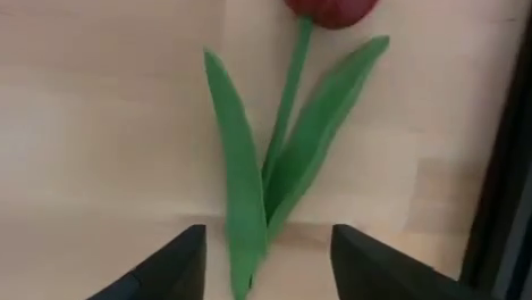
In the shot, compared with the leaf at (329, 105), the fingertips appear lower.
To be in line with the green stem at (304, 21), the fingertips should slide 1.3 cm to the right.
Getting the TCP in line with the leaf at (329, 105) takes 2.4 cm to the right and 3.2 cm up.
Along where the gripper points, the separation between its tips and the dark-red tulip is 5.1 cm.
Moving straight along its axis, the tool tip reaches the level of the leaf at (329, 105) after 5.2 cm.
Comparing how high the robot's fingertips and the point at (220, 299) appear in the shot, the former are higher.
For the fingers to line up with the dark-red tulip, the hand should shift 2.2 cm to the right.
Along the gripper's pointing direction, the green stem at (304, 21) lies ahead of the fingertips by 5.7 cm.
